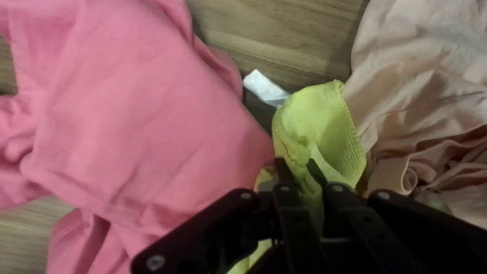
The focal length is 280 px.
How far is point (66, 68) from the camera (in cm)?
16.1
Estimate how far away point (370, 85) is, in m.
0.210
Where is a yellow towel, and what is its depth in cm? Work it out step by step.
Pixel: (313, 129)
Edges: (289, 166), (360, 144)
Apparent size = √((360 - 289)² + (166 - 144)²) = 74 px
Real size ≈ 4.4 cm
Distance = focal length · real size / apparent size = 280 · 4.4 / 74 = 16.6 cm
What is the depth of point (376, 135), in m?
0.215
